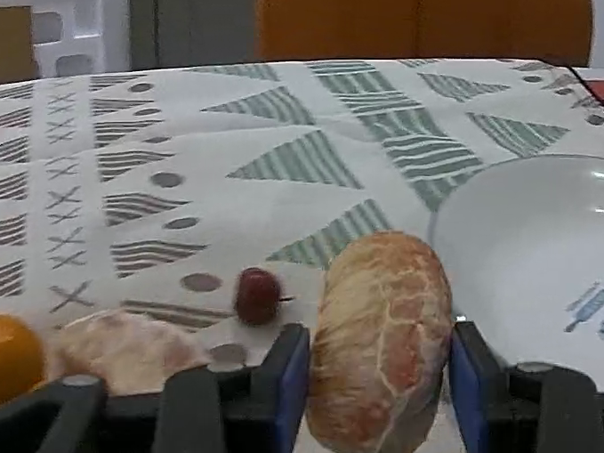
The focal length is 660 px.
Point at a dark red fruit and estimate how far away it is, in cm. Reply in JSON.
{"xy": [257, 287], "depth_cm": 28.6}
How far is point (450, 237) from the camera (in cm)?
30.9
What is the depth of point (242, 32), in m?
1.752
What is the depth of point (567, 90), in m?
0.559
